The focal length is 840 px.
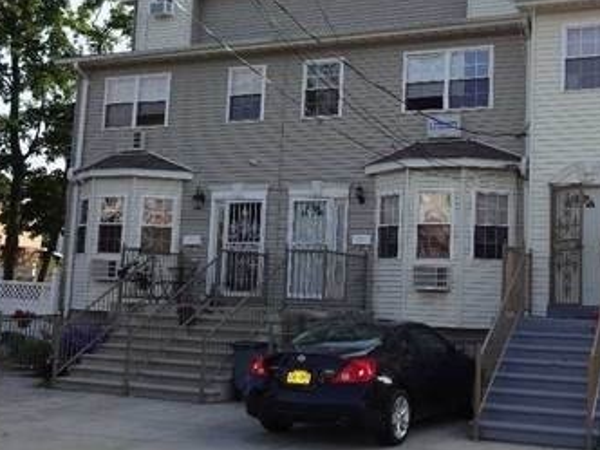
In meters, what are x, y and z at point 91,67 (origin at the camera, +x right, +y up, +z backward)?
(-5.08, 3.87, -20.99)

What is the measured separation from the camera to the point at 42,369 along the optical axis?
52.2ft

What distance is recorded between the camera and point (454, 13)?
17.8 meters

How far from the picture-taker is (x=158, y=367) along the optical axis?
14.5 meters

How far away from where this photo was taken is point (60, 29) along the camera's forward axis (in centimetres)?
2621

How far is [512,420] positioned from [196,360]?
594cm

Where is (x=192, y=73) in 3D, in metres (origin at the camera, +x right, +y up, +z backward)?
(-2.47, 3.54, -19.66)

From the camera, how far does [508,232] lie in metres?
15.4

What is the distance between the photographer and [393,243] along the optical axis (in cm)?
1627

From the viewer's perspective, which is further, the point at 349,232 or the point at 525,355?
the point at 349,232

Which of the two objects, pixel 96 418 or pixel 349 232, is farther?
pixel 349 232

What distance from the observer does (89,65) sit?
2093 cm

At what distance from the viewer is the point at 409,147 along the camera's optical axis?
1637 centimetres

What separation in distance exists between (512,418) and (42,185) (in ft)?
64.7

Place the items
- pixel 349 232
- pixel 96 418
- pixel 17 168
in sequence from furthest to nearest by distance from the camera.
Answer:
pixel 17 168 → pixel 349 232 → pixel 96 418

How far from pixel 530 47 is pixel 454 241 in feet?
12.7

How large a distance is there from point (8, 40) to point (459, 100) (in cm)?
1510

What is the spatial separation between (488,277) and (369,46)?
18.5 ft

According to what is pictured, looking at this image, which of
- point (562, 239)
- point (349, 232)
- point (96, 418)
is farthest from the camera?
point (349, 232)

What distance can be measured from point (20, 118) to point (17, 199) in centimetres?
245

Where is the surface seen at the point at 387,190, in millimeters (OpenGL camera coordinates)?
(1734, 680, -16396)

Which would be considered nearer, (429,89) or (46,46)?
(429,89)

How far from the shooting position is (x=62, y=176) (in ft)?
88.9
